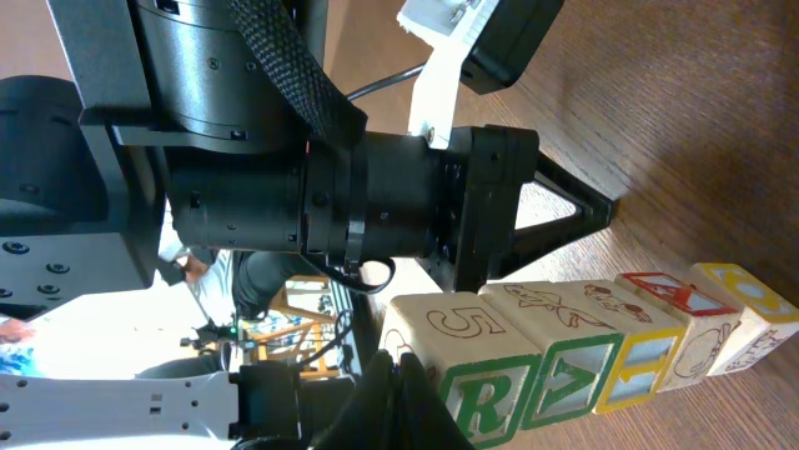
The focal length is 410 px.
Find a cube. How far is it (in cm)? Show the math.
Location: (578, 341)
Edge pixels: (541, 282), (581, 414)
Apparent size = sqrt((581 - 541)^2 + (414 - 282)^2) = 138 px
Real size: about 3.9 cm
Depth = focal length * real size / apparent size = 410 * 3.9 / 138 = 11.6 cm
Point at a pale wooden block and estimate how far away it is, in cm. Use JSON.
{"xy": [481, 360], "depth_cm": 9.3}
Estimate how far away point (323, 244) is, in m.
0.17
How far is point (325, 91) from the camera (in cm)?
11.2
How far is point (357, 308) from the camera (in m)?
0.50
